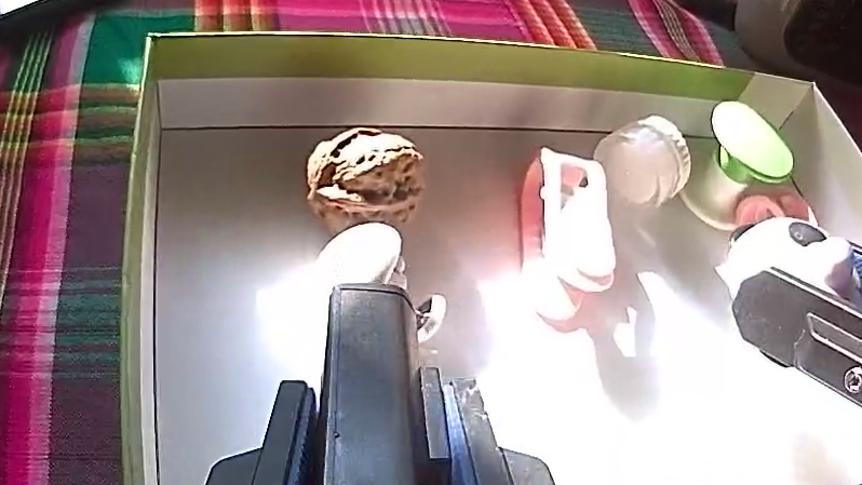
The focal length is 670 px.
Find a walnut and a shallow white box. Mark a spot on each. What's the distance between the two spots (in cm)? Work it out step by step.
Walnut: at (362, 175), depth ≈ 15.7 cm
Shallow white box: at (661, 423), depth ≈ 16.1 cm
Gap across the image ≈ 10.2 cm
Depth gap = 16.1 - 15.7 = 0.4 cm
Total distance = √(gap across the image² + depth gap²) = √(10.2² + 0.4²) = 10.2 cm
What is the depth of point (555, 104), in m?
0.206
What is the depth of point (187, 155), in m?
0.183
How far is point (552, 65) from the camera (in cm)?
19.3
